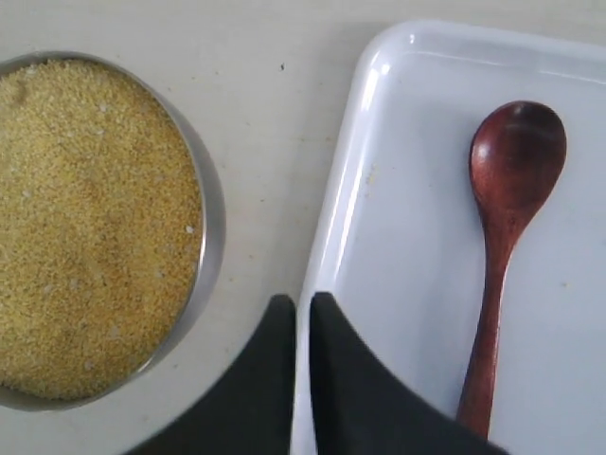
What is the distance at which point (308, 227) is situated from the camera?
25.3 cm

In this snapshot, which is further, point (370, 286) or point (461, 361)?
point (370, 286)

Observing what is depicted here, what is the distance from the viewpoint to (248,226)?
25.9cm

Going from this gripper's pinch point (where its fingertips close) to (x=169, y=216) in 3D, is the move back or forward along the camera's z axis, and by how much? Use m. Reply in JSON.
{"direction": "forward", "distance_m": 0.082}

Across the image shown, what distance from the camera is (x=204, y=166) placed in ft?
0.65

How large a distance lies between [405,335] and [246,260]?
9.3 cm

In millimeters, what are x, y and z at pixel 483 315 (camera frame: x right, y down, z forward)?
(91, 53, 234)

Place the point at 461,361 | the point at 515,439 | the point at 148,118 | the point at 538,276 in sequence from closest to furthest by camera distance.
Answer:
1. the point at 515,439
2. the point at 461,361
3. the point at 148,118
4. the point at 538,276

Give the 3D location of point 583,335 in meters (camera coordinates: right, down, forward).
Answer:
(0.138, 0.062, 0.230)

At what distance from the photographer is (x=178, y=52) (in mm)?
273

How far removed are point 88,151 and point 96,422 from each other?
0.17 metres

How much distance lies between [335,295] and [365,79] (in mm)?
116

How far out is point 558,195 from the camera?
238 mm

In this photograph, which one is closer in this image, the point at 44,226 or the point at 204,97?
the point at 44,226

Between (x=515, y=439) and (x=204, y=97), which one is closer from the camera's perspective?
(x=515, y=439)

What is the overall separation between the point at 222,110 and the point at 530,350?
205mm

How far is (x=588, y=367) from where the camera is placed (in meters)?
0.23

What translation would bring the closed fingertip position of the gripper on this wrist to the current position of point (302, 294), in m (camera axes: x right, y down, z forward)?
(0.001, 0.013, 0.125)

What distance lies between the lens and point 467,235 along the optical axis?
24.2cm

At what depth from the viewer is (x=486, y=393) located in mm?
80

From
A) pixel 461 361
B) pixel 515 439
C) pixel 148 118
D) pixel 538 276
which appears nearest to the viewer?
pixel 515 439

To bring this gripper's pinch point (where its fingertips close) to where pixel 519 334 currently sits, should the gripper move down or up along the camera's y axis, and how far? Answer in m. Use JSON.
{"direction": "down", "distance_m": 0.031}

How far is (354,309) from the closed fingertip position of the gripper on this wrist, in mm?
131

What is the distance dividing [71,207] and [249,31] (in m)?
0.14

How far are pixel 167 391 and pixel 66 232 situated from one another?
137 mm

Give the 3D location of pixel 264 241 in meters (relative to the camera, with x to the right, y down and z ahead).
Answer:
(-0.020, 0.018, 0.257)

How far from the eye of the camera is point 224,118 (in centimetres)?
26.6
